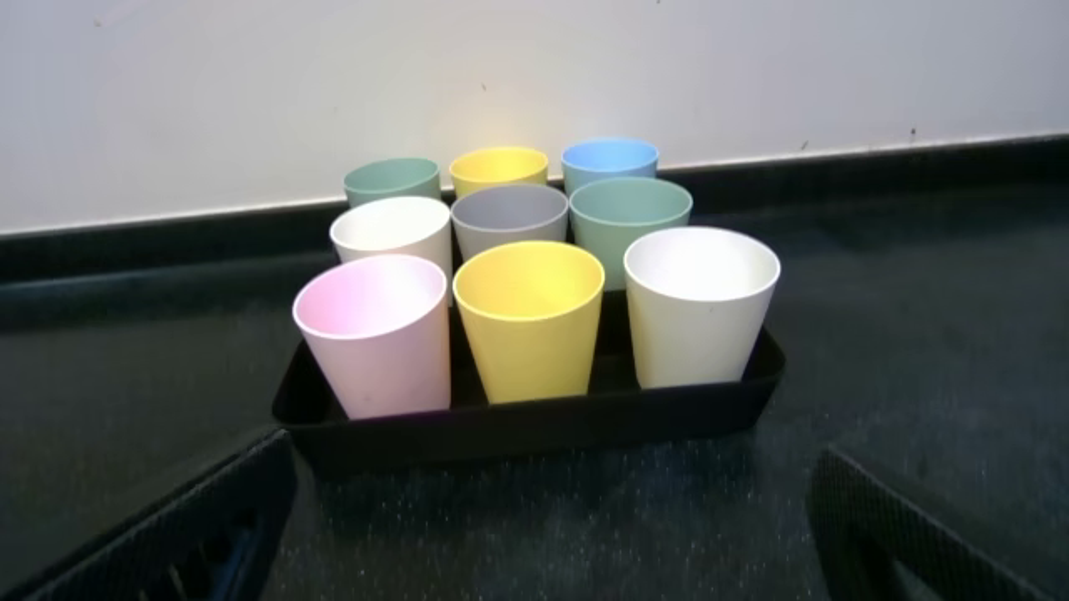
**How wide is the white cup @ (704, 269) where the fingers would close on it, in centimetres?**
It measures about 6.5 cm.

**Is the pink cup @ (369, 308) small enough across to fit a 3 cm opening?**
no

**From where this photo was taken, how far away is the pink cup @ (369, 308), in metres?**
The camera is 0.286 m from the pink cup @ (369, 308).

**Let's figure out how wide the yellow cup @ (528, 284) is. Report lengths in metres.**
About 0.063 m across.

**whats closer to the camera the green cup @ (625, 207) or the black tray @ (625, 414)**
The black tray.

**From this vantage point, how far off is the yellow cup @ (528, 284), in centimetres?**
I'd say 29.7 cm.

